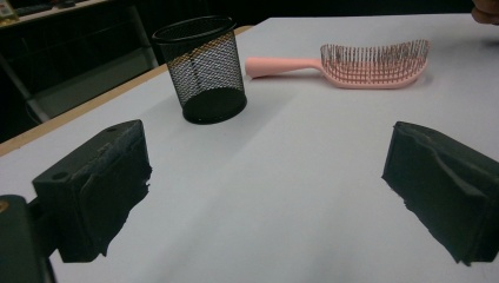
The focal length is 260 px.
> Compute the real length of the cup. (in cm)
close to 13.0 cm
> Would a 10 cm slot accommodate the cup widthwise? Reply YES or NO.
YES
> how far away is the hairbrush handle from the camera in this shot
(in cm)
Estimated at 36.2 cm.
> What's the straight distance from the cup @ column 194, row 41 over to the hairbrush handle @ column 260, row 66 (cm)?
~13.7 cm
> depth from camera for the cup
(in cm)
Roughly 24.3 cm.
